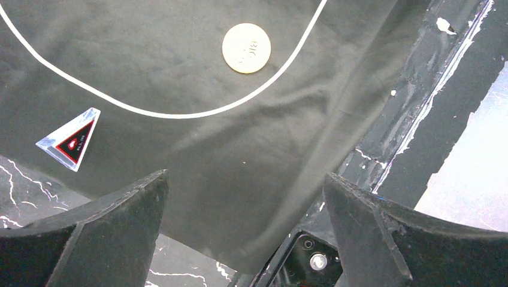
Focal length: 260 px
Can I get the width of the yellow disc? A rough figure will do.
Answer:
5 centimeters
